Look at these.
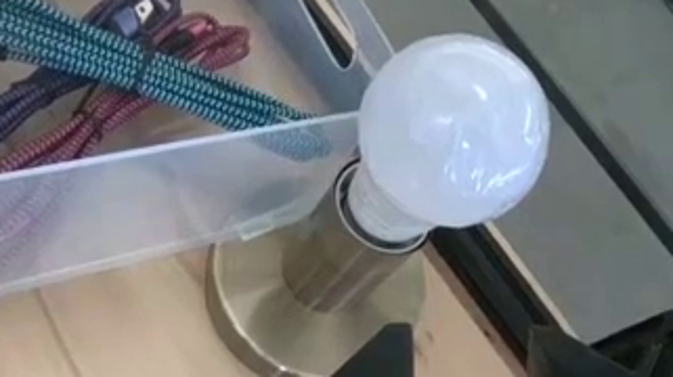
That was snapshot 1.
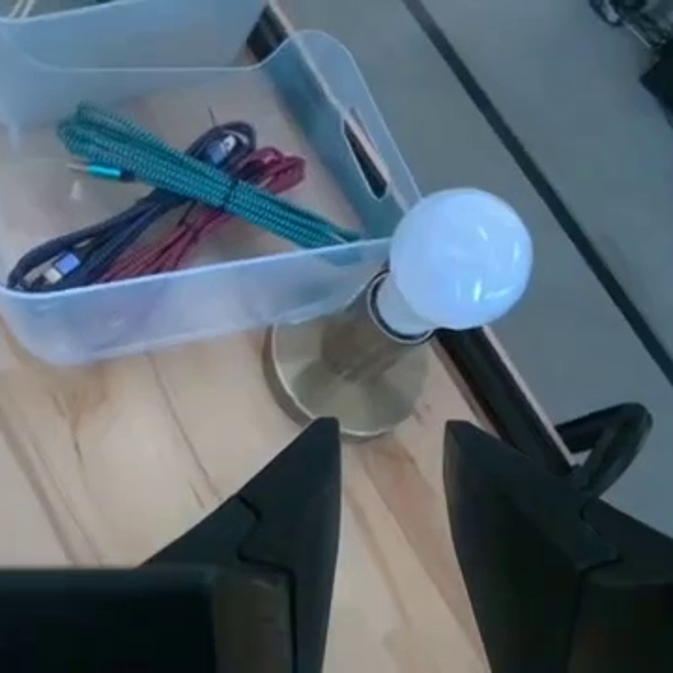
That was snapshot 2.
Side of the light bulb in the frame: right.
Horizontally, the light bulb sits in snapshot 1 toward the right.
